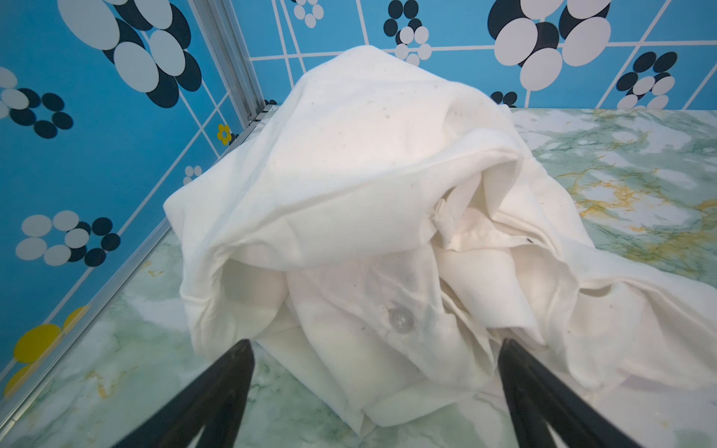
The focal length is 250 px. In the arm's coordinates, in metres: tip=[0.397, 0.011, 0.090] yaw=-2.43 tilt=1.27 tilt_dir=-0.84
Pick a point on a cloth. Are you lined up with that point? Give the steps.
Cloth: pixel (367, 291)
Going straight down, the gripper lands at: (374, 390)
Error right in the picture ≈ -0.001 m
Error up in the picture ≈ 0.026 m
Picture right, in the arm's axes = (cos(yaw), sin(yaw)) = (cos(-2.43), sin(-2.43)) = (-0.757, -0.653)
Picture up, in the arm's axes = (-sin(yaw), cos(yaw)) = (0.653, -0.757)
Move = error right × picture right + error up × picture up = -0.001 × (-0.757, -0.653) + 0.026 × (0.653, -0.757) = (0.018, -0.019) m
Goal = tip + move = (0.397, 0.011) + (0.018, -0.019) = (0.415, -0.008) m
Distance to move = √(0.018² + (-0.019)²) = 0.026 m
Lined up (within 0.02 m)? 0.026 ≥ 0.02, so no
